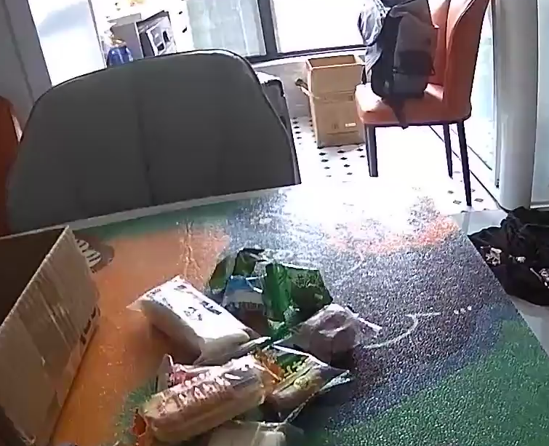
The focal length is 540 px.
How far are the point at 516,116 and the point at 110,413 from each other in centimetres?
188.8

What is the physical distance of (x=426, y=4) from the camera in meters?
1.927

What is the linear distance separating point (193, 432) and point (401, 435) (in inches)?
5.54

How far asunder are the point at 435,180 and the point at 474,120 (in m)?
0.331

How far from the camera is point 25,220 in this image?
82.4 centimetres

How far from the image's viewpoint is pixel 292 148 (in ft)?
2.699

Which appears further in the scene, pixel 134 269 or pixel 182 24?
pixel 182 24

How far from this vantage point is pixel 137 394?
0.407 metres

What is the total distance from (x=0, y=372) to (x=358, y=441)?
0.246 metres

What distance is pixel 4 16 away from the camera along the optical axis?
99.7 cm

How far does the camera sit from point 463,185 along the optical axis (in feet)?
7.434

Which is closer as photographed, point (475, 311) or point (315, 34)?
point (475, 311)

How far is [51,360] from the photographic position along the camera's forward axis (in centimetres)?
38.2

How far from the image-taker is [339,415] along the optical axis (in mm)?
364

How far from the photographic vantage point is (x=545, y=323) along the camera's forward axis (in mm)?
1493

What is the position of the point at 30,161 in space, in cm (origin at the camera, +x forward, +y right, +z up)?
(83.6, -40.0, 11.3)

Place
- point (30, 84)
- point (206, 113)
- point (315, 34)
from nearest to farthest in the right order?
point (206, 113) → point (30, 84) → point (315, 34)

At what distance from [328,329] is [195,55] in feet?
1.990

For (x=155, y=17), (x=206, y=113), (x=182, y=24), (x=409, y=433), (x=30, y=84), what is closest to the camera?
(x=409, y=433)

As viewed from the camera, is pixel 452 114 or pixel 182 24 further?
pixel 182 24

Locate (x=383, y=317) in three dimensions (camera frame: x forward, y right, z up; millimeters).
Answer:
(455, 94, -79)

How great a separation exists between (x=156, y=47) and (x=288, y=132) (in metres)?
1.377

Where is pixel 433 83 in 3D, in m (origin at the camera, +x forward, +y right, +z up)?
(2.004, 0.610, 0.555)
